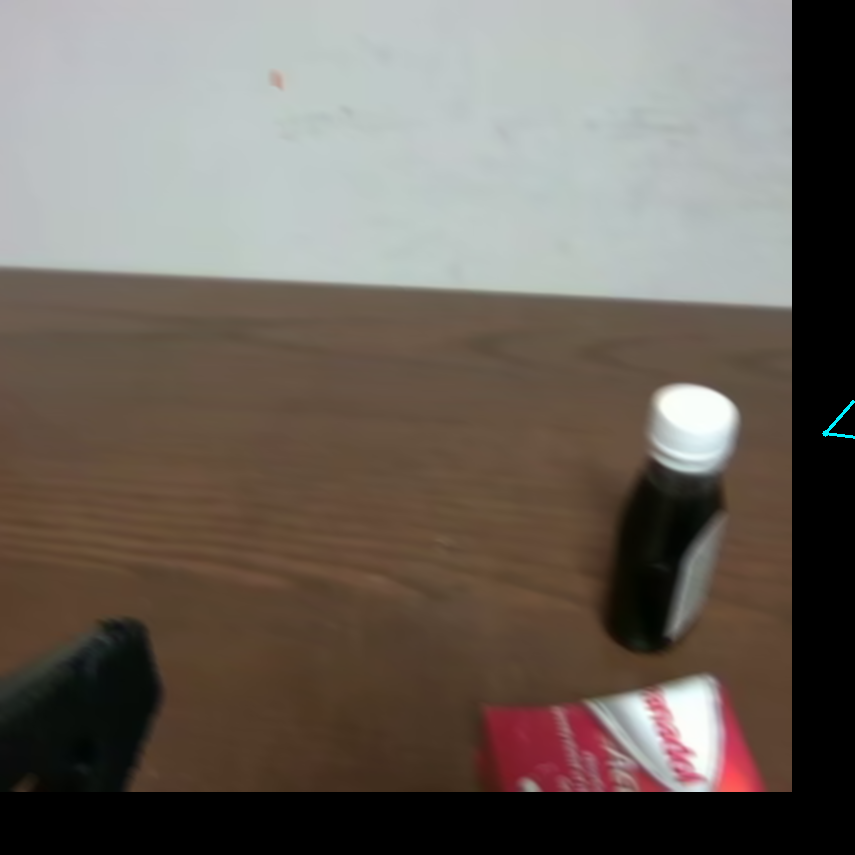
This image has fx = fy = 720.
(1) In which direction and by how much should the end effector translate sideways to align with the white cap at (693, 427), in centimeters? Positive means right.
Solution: 7.7
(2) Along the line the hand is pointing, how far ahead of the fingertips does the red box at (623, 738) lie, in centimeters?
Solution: 8.7
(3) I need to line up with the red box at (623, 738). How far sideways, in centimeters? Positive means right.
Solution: 4.8
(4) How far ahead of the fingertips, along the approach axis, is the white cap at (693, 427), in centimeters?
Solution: 15.2
